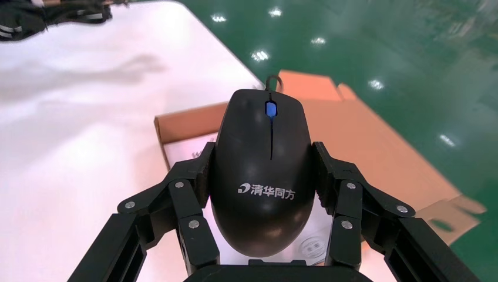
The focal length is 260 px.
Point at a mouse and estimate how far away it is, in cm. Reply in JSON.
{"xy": [262, 177], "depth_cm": 12.6}
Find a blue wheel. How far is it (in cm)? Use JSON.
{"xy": [269, 109], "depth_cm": 14.8}
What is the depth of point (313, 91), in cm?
44.7
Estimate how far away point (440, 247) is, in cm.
8.3
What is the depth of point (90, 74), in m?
0.45
